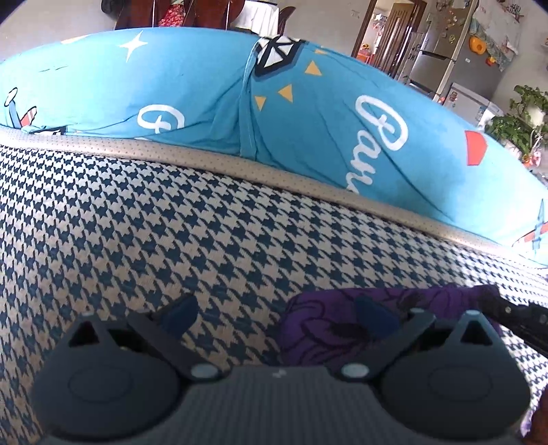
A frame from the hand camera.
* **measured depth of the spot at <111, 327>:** 7.4 cm
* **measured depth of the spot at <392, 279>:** 25.3 cm
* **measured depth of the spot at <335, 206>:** 31.4 cm
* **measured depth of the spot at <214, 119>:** 29.2 cm
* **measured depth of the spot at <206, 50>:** 25.2 cm
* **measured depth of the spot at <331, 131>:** 30.0 cm
